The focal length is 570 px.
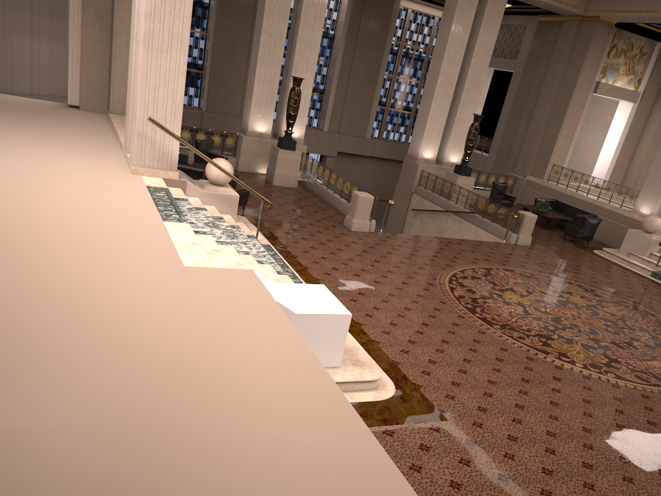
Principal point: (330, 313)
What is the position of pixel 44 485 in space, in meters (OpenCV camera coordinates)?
(-1.47, 0.88, 2.92)

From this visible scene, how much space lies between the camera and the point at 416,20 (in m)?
24.1

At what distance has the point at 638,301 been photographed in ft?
39.7

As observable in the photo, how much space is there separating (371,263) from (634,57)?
16118mm

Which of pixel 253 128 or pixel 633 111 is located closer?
pixel 253 128

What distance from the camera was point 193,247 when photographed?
22.0 ft

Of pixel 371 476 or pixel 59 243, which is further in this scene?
pixel 59 243

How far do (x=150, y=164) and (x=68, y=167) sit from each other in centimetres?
123

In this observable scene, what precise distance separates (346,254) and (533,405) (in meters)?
5.13

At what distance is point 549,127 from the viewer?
20.0 m

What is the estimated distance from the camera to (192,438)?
3.50 metres

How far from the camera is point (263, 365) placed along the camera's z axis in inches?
177

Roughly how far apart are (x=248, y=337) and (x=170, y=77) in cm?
588

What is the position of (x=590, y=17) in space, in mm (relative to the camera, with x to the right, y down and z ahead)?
(8418, -9572, 18427)

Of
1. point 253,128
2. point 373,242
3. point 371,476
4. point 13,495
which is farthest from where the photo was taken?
point 253,128

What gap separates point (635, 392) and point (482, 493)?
12.9 ft

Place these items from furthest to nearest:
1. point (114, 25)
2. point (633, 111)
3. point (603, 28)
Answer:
point (633, 111) > point (603, 28) > point (114, 25)

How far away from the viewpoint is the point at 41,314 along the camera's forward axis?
4520 mm

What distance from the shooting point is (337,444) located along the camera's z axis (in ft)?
12.3

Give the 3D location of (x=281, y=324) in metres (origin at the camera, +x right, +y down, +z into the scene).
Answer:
(-0.46, 0.10, 5.24)

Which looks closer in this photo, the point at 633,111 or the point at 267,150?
the point at 267,150

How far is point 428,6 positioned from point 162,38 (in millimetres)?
18904

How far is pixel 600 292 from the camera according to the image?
1224 centimetres
